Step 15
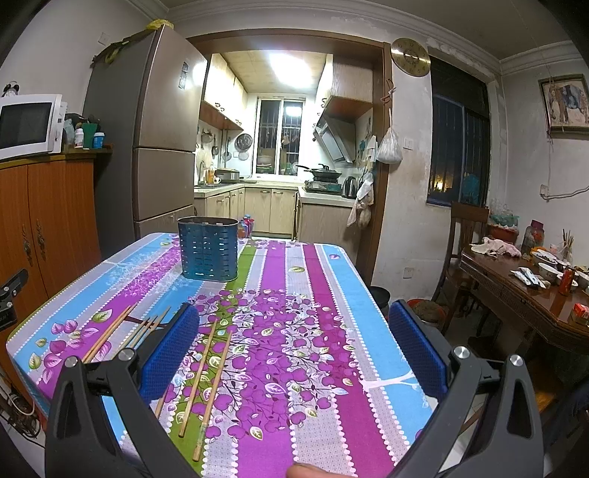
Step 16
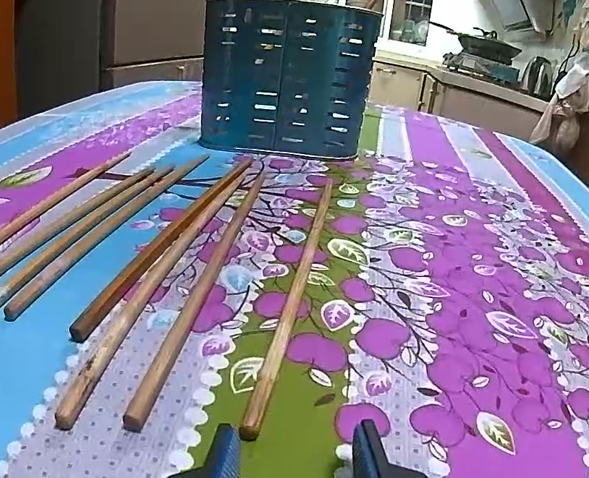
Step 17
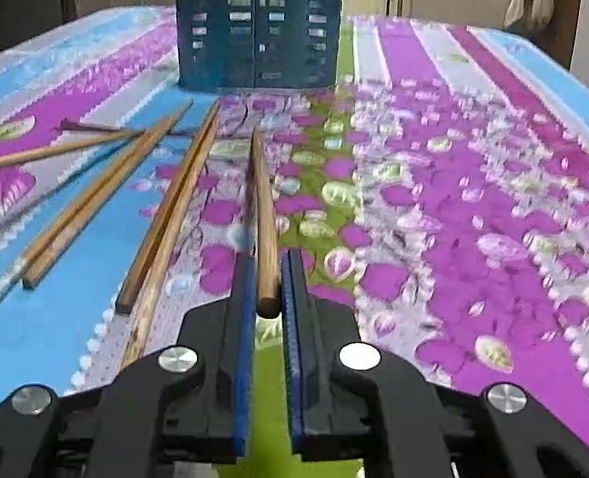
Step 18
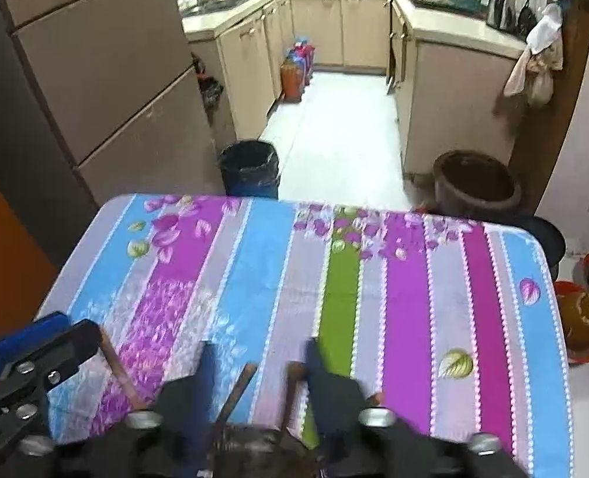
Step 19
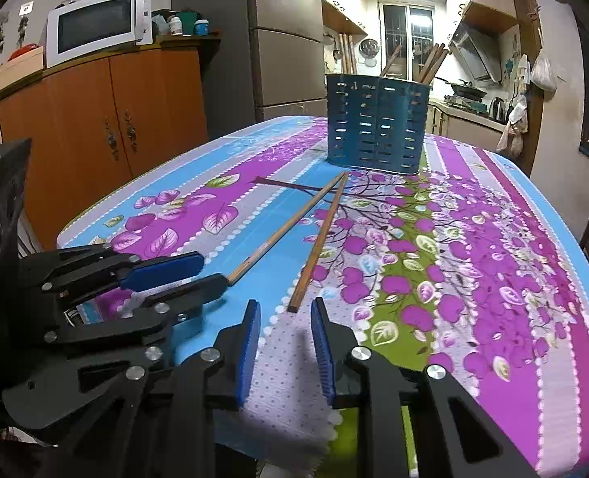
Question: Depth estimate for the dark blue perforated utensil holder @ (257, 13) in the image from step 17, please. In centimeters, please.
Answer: Depth: 36 centimetres.

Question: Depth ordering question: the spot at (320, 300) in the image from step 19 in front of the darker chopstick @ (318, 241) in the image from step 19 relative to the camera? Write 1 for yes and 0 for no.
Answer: 1

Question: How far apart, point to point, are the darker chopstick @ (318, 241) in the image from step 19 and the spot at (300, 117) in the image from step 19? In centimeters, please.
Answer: 68 centimetres

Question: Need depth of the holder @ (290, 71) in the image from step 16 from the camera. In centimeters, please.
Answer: The depth is 36 centimetres.

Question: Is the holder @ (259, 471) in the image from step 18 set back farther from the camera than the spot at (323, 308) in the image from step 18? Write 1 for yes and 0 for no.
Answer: 0

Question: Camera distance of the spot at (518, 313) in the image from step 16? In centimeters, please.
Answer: It's roughly 21 centimetres from the lens.

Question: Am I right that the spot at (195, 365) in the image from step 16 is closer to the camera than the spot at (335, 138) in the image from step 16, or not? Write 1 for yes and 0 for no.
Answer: 1

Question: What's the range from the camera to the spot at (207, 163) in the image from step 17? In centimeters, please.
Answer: It's about 30 centimetres away.

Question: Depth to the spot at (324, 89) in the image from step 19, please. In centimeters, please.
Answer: Maybe 124 centimetres.

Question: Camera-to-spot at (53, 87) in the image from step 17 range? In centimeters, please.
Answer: I'd estimate 41 centimetres.

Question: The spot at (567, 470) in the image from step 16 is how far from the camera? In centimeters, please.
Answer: 12 centimetres.

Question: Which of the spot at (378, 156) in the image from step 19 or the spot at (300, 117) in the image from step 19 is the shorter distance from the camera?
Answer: The spot at (378, 156) in the image from step 19 is nearer.

